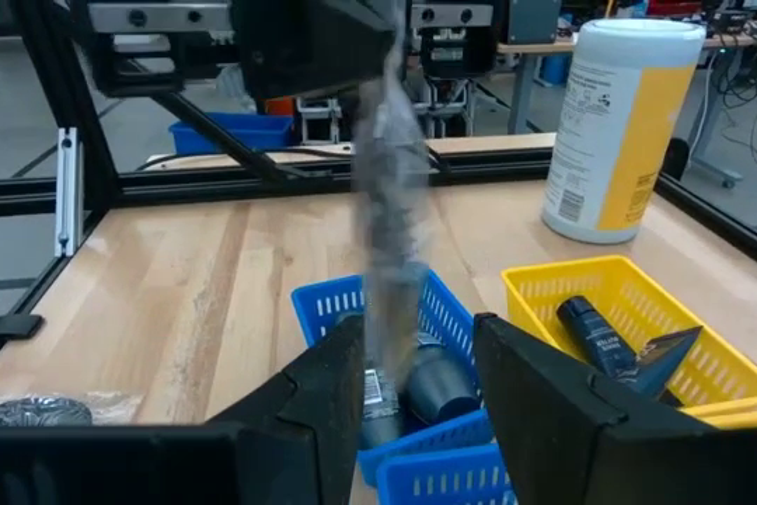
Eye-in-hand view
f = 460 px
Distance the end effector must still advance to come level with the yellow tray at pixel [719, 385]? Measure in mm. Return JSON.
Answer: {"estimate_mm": 147}
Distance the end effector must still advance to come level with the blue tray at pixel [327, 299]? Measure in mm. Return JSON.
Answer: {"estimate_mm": 224}
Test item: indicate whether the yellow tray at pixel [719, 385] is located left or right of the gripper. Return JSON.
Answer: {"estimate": "right"}
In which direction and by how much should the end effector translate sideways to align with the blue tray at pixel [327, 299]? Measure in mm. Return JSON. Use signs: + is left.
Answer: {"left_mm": 49}
